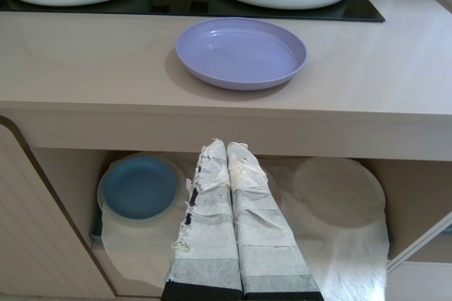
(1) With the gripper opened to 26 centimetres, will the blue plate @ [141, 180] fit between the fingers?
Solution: Yes
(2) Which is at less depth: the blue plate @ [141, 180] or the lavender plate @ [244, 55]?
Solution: The lavender plate
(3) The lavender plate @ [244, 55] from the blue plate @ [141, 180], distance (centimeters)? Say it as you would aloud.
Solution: Forty-eight centimetres
